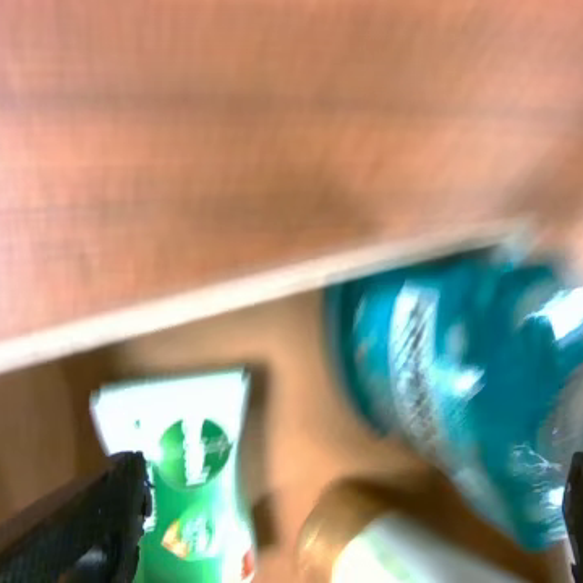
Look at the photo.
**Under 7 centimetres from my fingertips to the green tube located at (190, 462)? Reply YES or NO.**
NO.

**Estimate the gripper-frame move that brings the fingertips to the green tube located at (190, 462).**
6.3 centimetres to the left, 7.1 centimetres down, 7.7 centimetres forward.

